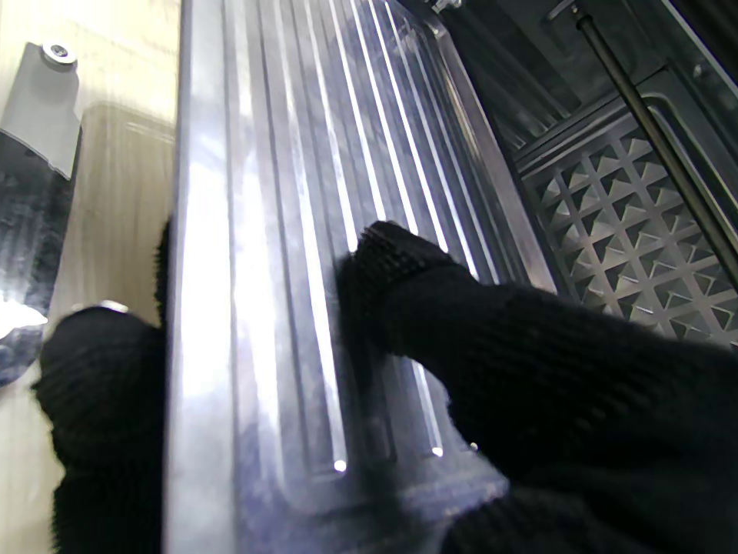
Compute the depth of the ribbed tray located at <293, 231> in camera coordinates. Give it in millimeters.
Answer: 99 mm
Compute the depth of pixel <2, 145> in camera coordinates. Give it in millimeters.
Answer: 132 mm
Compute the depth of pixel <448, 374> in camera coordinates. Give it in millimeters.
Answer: 69 mm
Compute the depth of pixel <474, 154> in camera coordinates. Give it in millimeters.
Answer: 183 mm
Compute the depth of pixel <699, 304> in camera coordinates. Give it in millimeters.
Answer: 236 mm
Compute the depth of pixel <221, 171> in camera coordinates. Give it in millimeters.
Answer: 84 mm
